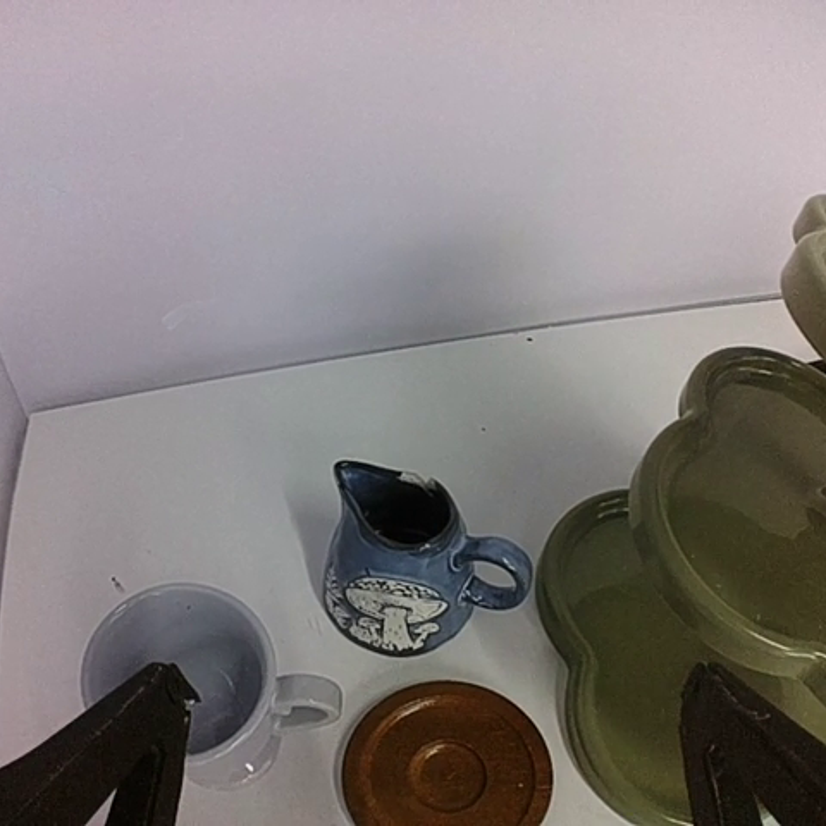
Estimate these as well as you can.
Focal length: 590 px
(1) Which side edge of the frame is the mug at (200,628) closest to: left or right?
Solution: left
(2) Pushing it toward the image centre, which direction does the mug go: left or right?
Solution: right
